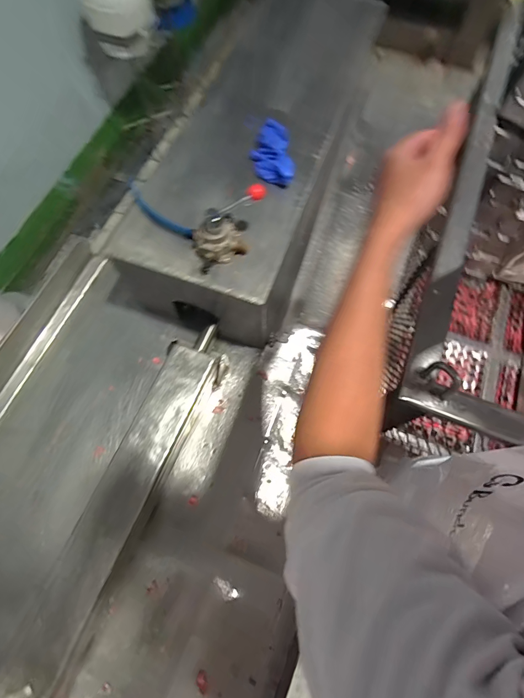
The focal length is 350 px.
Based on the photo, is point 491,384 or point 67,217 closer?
point 491,384

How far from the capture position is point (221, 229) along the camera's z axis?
22.44 inches

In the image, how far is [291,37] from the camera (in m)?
1.107

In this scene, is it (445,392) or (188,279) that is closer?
(188,279)

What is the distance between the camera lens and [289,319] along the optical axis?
802 millimetres

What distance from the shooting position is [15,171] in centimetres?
188.6

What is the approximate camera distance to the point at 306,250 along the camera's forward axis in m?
0.884

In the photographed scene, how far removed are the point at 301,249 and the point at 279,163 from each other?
0.751ft

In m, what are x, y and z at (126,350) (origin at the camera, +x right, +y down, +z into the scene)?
(-0.296, 0.004, 0.773)

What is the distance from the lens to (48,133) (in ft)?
6.281

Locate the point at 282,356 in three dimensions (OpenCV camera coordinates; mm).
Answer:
(45, 18, 776)

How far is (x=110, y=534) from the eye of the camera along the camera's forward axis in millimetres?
572

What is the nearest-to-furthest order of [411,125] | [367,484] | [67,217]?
1. [367,484]
2. [411,125]
3. [67,217]

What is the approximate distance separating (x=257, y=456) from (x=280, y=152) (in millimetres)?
591

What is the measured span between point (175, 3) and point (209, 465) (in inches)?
83.35

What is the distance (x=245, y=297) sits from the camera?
60.5 cm

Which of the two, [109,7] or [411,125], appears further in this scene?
[109,7]

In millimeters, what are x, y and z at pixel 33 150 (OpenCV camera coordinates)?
(-1229, -1072, 1906)

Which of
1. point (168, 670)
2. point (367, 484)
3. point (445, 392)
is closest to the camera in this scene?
point (367, 484)

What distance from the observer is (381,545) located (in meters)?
0.207

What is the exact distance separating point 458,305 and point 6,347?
164.0 cm

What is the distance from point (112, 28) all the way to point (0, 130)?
0.830 metres

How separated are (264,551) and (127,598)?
0.247 meters
